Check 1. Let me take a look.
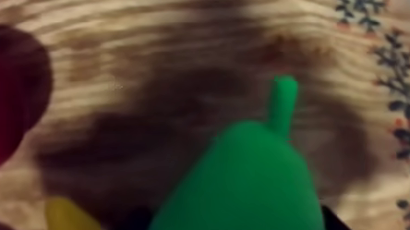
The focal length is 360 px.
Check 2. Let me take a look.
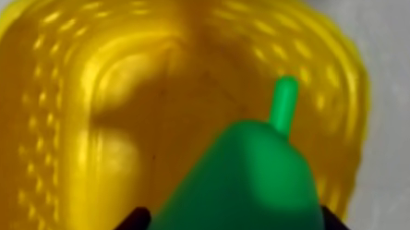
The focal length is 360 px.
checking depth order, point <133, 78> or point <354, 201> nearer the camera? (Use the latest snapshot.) point <133, 78>
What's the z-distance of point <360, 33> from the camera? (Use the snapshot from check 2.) roughly 26.8 centimeters
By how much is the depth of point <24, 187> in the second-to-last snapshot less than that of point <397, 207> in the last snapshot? 14.7 centimeters
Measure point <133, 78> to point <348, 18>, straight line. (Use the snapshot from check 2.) roughly 17.3 centimeters
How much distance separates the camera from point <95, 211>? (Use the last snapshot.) roughly 25.0 centimeters
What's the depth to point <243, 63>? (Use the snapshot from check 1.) roughly 13.8 centimeters
